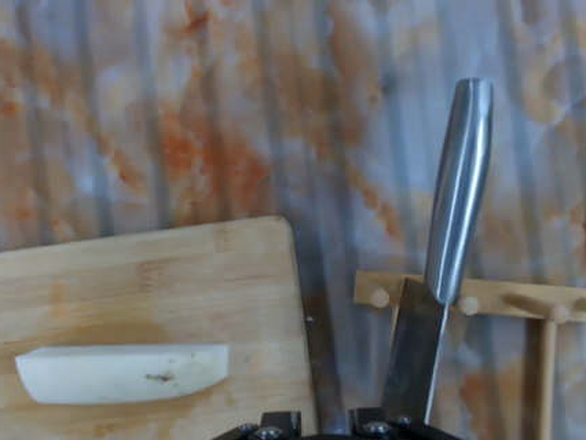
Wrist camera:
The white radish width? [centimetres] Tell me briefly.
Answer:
Probably around 3 centimeters.
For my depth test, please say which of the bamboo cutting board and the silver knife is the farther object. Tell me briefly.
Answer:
the bamboo cutting board
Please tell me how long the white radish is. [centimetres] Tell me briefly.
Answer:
Roughly 12 centimeters at its longest.
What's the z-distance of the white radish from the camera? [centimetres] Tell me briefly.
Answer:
Depth: 37 centimeters.
